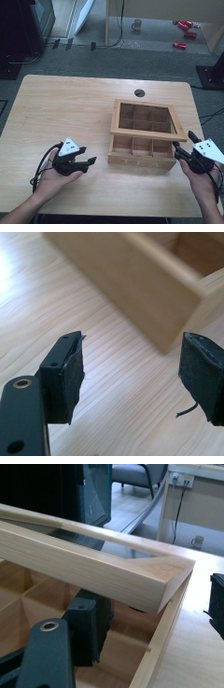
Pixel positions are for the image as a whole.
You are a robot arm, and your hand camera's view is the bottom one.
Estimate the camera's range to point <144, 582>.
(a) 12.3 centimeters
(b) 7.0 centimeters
b
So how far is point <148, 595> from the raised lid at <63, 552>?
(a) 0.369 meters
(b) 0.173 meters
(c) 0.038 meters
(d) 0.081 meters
c
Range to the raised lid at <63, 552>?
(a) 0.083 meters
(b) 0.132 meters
a
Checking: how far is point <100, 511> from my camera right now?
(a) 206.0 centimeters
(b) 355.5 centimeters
a
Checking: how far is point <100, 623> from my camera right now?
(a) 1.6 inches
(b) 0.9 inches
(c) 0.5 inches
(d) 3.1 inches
d
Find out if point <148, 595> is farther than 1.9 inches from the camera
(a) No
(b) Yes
b
